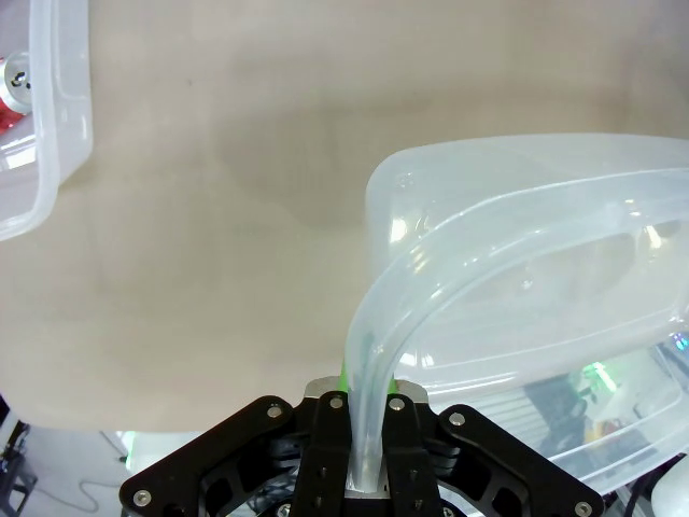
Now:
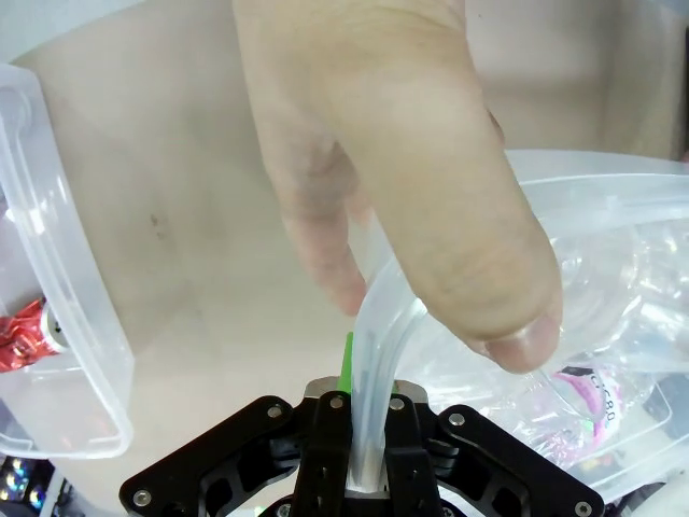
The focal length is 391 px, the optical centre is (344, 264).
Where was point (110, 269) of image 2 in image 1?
[100, 27]
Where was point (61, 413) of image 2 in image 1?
out of view
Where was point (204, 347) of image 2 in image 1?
[185, 136]
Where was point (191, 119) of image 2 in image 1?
out of view
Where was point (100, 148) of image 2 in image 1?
out of view
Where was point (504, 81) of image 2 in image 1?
out of view
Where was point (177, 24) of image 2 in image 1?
out of view
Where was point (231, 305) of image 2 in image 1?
[234, 76]
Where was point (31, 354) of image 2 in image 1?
out of view
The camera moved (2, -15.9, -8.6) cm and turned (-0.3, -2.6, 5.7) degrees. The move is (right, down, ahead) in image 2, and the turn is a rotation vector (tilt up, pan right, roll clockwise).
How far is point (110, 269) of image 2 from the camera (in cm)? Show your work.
In image 1: (100, 27)
Lens distortion: too large to triangulate
Depth ≈ 29.7 cm
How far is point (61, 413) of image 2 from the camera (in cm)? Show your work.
In image 1: out of view, so can't triangulate
Depth ≈ 35.7 cm
